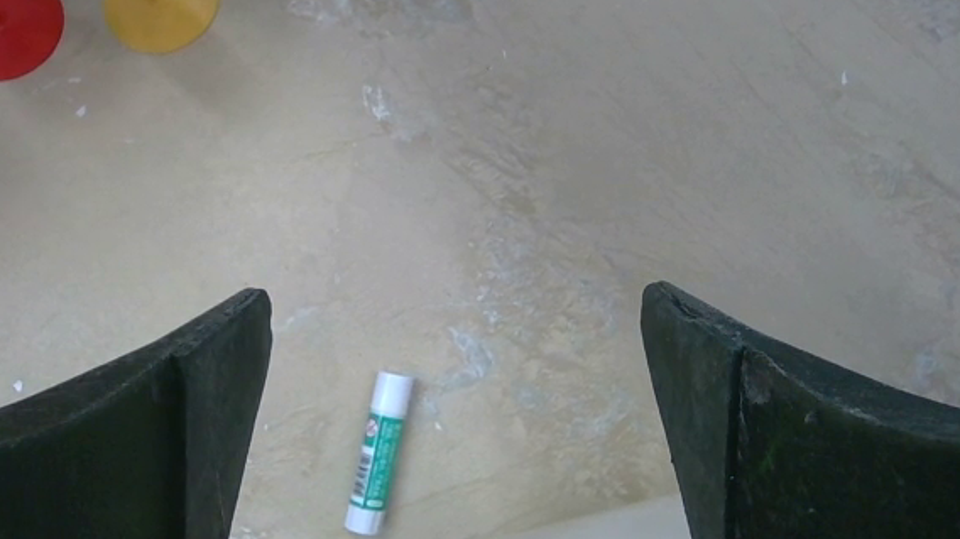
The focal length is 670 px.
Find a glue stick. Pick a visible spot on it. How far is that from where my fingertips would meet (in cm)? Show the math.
Where the fingertips would meet: pixel (449, 294), depth ~ 15.0 cm
Glue stick: pixel (392, 392), depth ~ 35.2 cm
Ahead = object depth - fingertip depth = 35.2 - 15.0 = 20.2 cm
Right of the fingertips ~ -3.1 cm
Down from the fingertips ~ 7.4 cm
Distance = sqrt(ahead**2 + right**2 + down**2) = sqrt(20.2**2 + (-3.1)**2 + 7.4**2) = 21.7 cm
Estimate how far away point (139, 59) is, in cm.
41.3
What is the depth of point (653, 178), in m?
0.392
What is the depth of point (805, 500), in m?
0.080
